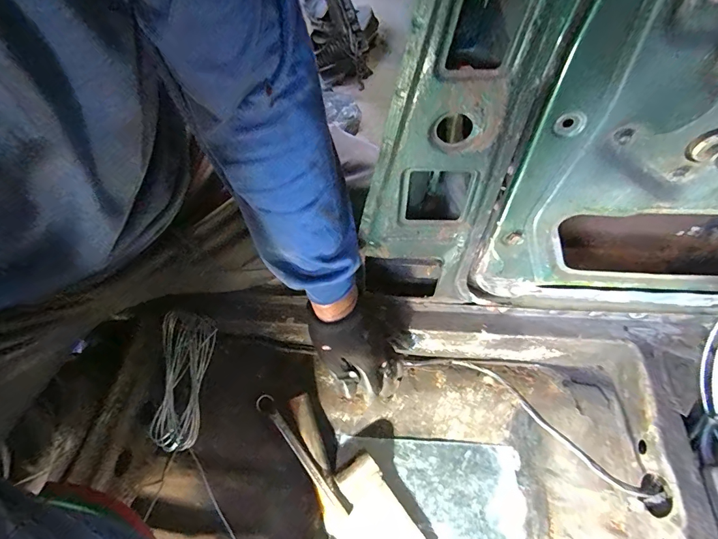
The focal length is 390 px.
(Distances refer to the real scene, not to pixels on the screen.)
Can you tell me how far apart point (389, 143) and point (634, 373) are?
1.563 ft

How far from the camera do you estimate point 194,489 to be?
0.544 meters

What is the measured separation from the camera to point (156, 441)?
1.830ft

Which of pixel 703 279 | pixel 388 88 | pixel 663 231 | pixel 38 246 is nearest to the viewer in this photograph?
pixel 38 246

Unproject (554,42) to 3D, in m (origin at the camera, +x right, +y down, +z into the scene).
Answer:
(0.131, -0.152, 0.263)

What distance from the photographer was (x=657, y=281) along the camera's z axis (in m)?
0.496

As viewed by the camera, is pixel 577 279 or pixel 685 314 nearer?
pixel 577 279

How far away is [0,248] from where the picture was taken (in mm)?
237

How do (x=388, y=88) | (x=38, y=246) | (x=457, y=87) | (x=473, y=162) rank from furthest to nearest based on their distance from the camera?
1. (x=388, y=88)
2. (x=473, y=162)
3. (x=457, y=87)
4. (x=38, y=246)

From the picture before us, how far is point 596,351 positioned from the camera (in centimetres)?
57.8

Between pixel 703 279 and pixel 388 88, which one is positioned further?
pixel 388 88

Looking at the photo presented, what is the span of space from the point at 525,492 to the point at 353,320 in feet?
1.218

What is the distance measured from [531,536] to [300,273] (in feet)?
1.625

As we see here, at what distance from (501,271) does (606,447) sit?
0.310 metres

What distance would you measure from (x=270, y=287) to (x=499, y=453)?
0.430m

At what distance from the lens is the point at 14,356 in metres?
0.320

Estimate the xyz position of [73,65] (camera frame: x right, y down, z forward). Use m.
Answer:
(-0.160, -0.114, 0.220)

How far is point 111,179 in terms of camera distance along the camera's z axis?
269mm

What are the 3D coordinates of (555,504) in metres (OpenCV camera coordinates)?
(0.278, 0.333, 0.559)

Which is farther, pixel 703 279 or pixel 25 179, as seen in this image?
pixel 703 279

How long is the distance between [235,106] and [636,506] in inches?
25.66

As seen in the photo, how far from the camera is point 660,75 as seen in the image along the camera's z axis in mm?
270

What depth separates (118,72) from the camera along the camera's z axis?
0.242 m
